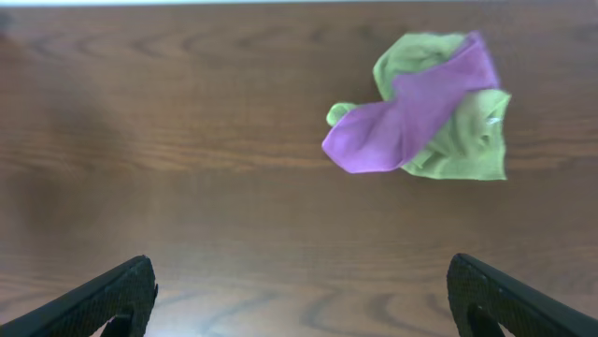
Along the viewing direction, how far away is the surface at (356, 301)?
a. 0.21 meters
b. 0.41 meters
b. 0.41 meters
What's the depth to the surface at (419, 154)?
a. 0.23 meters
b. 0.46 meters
b. 0.46 meters
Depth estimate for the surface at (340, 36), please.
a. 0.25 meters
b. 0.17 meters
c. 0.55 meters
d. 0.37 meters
c. 0.55 meters
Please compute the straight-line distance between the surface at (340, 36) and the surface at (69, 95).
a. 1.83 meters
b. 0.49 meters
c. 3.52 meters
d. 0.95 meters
b. 0.49 meters
